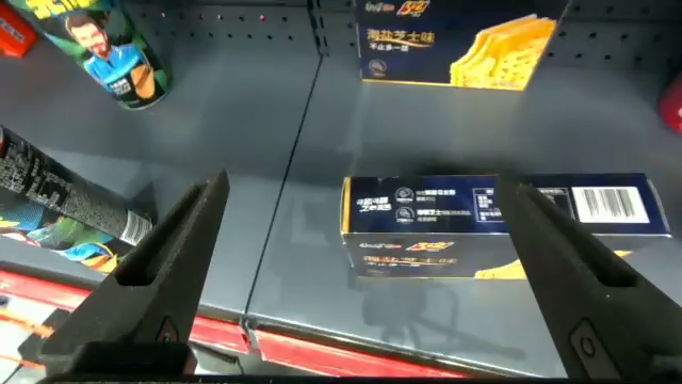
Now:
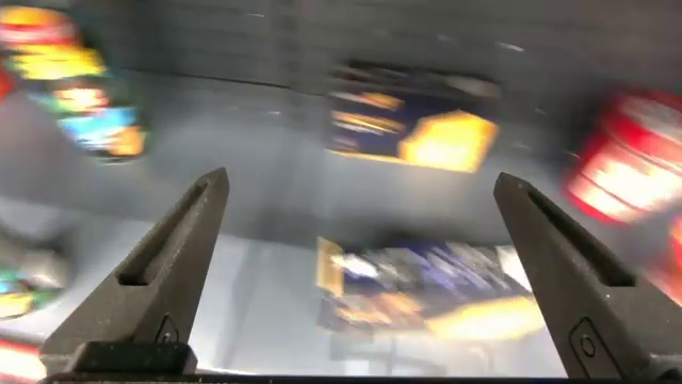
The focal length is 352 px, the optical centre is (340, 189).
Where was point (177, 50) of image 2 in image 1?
out of view
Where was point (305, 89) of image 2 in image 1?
[325, 3]
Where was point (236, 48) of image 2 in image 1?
out of view
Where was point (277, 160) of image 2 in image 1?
[302, 93]
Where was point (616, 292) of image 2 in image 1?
on the gripper
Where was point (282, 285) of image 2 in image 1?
[309, 228]
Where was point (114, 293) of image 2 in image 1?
on the gripper
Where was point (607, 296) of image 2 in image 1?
on the gripper
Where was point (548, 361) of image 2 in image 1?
hidden
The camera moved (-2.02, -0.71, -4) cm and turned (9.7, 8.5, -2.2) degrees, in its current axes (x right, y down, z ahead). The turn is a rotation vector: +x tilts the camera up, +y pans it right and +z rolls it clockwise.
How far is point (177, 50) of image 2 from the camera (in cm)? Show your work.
In image 1: out of view, so can't triangulate
Estimated depth ≈ 37.6 cm
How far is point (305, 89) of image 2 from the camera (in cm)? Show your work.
In image 1: (325, 3)
Lens distortion: small
Corrected for the turn = (325, 3) rotated by (-9.7, -8.5, 2.2) degrees = (281, 70)
Shift in x = 281 - 305 = -24 px
Pixels from centre = 281 - 340 = -59 px
Depth = (focal length * move right - pixels from centre * move ahead) / shift = (352 * (-2.02) - (-59) * (-4)) / (-24) = (-711.04 - 236) / (-24) = -947.04 / (-24) = 39.5 cm
